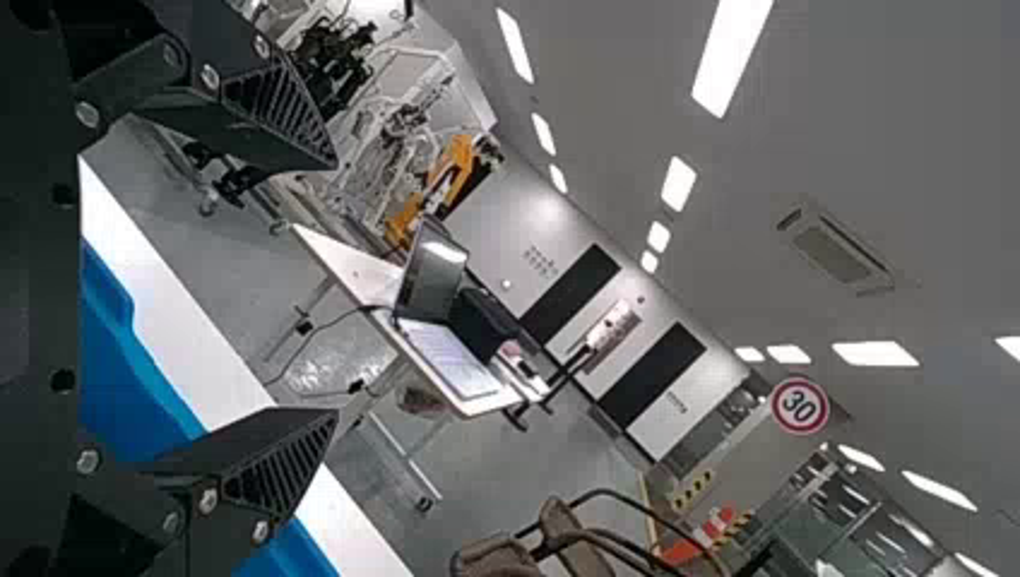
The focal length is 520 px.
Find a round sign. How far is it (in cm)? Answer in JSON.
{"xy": [797, 395], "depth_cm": 433.8}
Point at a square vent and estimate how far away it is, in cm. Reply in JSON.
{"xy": [831, 246], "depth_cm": 378.0}
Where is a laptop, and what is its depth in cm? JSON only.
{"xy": [436, 260], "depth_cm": 128.7}
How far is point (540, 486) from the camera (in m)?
3.77
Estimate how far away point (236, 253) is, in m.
2.67
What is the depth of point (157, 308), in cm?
42.0
